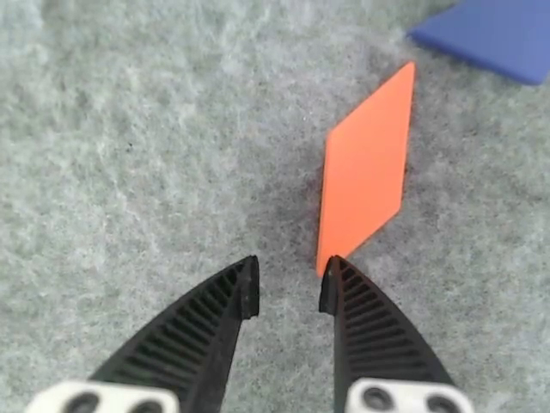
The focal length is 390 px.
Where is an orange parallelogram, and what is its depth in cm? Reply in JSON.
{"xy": [365, 155], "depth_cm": 12.6}
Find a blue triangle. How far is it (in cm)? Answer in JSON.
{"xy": [501, 36], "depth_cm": 12.4}
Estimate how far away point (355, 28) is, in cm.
12.8
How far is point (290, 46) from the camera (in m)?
0.128
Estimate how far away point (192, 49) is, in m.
0.127
